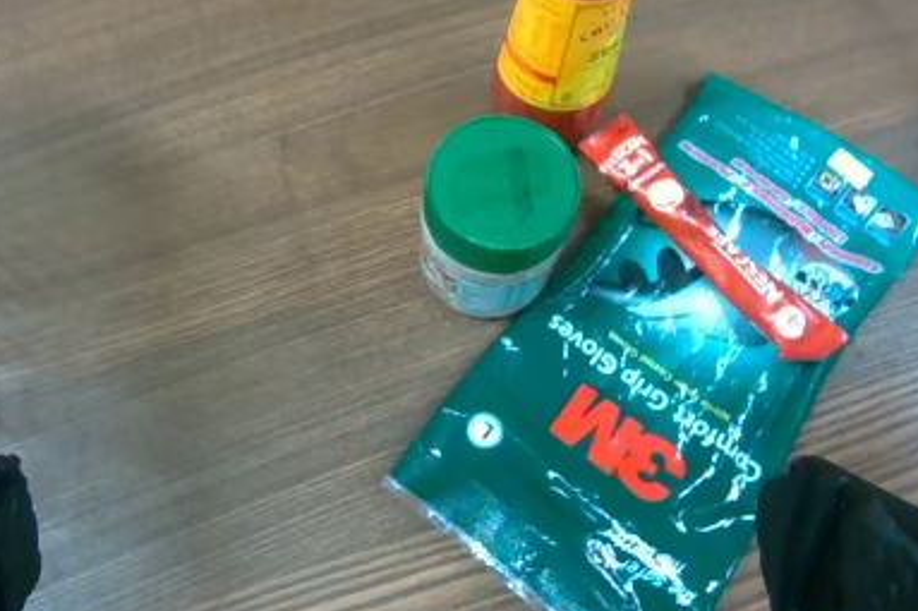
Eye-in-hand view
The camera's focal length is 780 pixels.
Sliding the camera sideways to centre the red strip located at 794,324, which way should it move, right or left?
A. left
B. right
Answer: B.
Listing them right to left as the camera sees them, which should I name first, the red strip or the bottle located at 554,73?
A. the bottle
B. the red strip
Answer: B.
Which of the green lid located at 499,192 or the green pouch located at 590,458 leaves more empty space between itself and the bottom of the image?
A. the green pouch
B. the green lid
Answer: B.
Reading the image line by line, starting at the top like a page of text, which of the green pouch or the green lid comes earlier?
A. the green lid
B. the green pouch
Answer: A.
